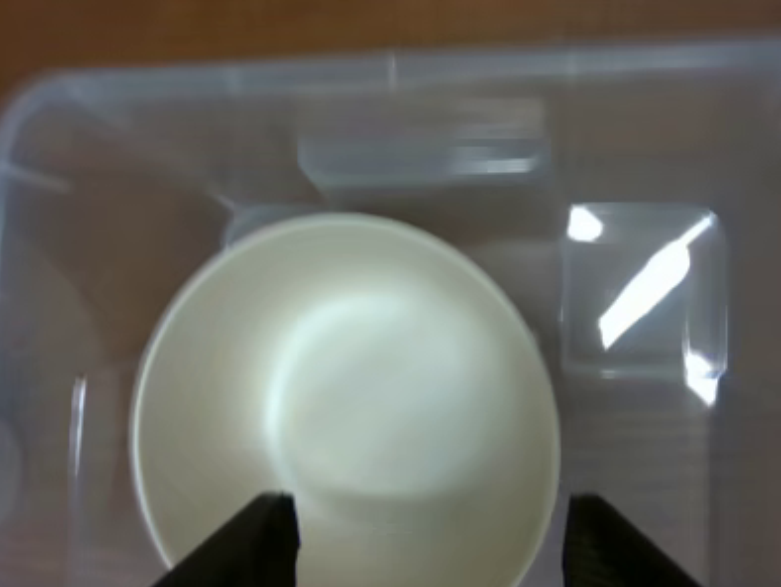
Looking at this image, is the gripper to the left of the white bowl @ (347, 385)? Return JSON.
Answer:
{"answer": false}
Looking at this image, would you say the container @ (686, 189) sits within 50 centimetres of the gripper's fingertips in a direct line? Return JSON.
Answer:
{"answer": true}
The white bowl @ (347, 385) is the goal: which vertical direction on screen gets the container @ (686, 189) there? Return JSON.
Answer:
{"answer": "down"}
